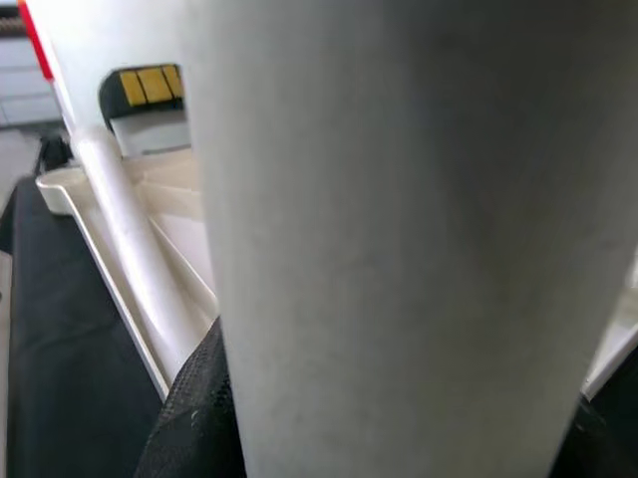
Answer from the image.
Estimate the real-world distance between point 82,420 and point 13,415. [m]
About 0.038 m.
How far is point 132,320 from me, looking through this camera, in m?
About 0.245 m.
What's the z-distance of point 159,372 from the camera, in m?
About 0.221 m.
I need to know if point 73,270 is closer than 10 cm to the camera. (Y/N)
N.
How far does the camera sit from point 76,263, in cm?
About 32.6 cm.
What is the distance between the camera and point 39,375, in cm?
About 23.6 cm.
